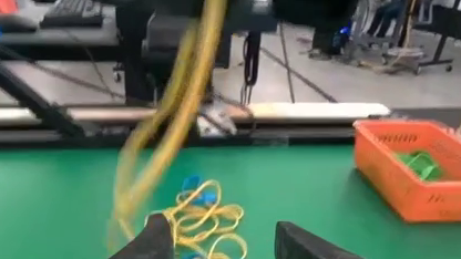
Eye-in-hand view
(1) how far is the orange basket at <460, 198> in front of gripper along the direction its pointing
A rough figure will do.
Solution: 22 centimetres
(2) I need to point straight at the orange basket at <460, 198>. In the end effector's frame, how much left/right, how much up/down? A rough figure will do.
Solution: right 25 centimetres, down 9 centimetres
